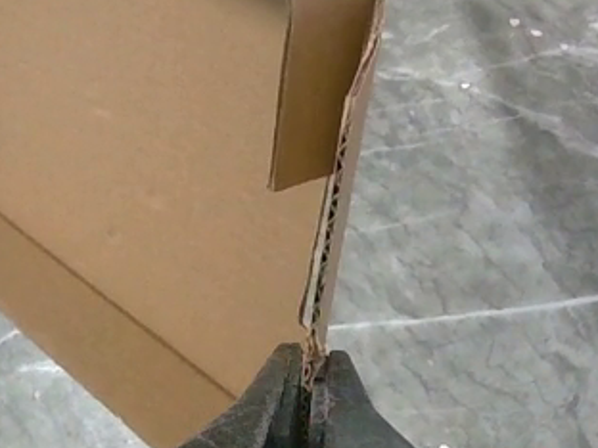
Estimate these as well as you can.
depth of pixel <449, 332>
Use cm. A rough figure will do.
Around 28 cm
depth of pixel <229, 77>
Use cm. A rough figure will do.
Around 18 cm
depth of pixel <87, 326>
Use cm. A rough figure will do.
Around 24 cm
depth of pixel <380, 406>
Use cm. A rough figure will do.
Around 28 cm
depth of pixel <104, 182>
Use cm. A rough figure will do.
Around 23 cm
